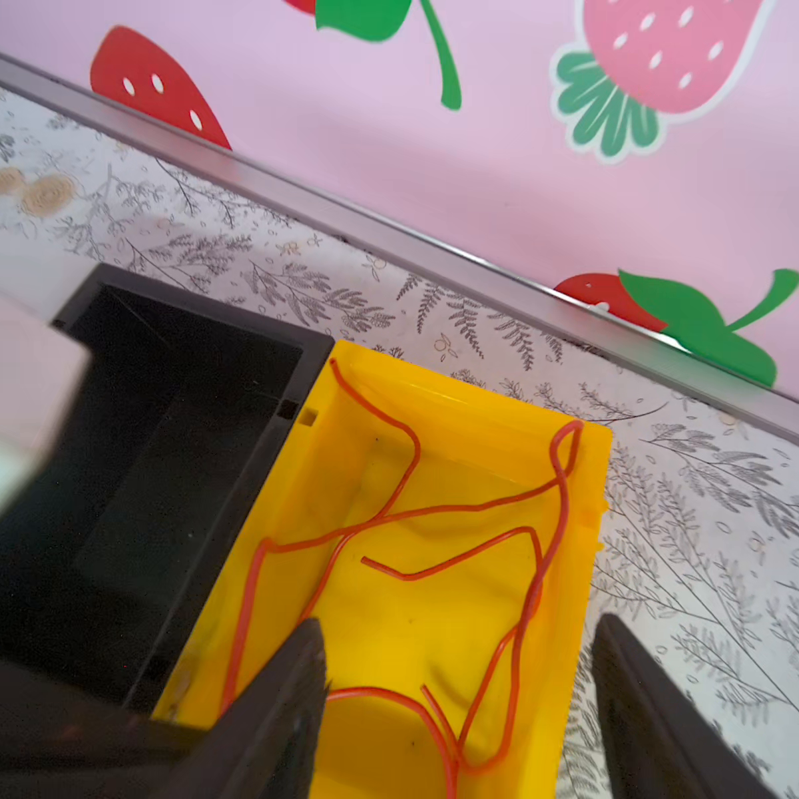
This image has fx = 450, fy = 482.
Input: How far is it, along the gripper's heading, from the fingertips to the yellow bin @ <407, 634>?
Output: 8.0 centimeters
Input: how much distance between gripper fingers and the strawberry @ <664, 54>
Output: 21.3 centimeters
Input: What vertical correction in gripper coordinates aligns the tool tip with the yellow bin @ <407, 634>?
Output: 10.7 centimeters down
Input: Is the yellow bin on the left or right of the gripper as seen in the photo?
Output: left
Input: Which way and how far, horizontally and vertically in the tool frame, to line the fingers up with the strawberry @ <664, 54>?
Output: 8.5 centimeters right and 11.9 centimeters up
